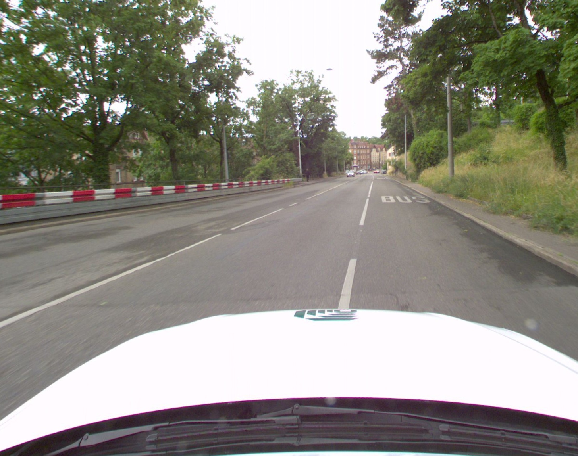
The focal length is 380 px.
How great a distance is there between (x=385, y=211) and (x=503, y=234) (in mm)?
5600

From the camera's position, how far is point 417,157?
39069 millimetres

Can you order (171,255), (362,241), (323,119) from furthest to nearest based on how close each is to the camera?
1. (323,119)
2. (362,241)
3. (171,255)

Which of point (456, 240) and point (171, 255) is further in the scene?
point (456, 240)

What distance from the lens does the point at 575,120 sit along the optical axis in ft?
86.6

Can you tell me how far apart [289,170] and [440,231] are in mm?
38482

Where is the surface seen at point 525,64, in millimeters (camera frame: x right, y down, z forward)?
(8052, -5432, 11742)

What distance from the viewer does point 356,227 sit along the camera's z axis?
10014 millimetres

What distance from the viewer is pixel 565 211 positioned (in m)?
7.60

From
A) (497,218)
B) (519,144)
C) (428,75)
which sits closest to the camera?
(497,218)

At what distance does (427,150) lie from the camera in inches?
1485

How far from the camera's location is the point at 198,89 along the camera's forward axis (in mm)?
24193

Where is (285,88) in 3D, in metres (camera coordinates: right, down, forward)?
(-0.39, -19.38, 52.05)

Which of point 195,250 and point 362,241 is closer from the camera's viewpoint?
point 195,250

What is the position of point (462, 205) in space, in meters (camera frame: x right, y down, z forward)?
(6.78, -0.86, 14.51)

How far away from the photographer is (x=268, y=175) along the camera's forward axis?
37974 mm

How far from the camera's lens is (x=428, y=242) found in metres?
7.91

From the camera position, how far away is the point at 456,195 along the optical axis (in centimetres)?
1766

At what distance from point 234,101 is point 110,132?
13126 millimetres

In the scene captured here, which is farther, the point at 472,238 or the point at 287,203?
the point at 287,203

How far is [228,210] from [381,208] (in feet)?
19.3

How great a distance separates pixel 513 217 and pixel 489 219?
773mm

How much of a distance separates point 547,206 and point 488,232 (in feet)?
4.62
